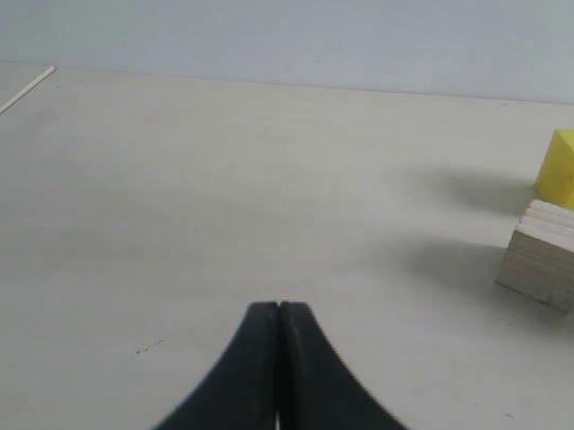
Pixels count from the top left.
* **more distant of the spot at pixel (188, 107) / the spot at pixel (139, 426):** spot at pixel (188, 107)
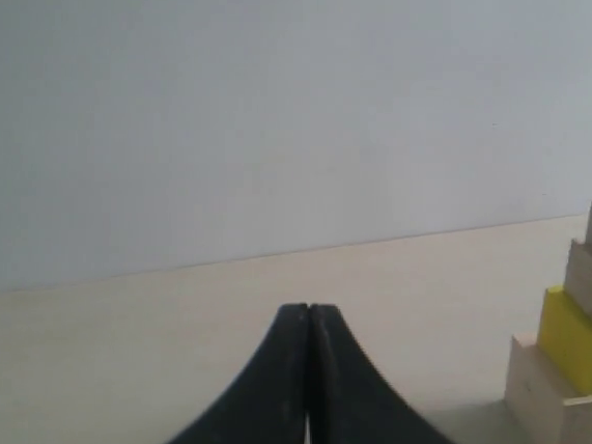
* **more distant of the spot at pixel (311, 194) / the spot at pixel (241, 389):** spot at pixel (311, 194)
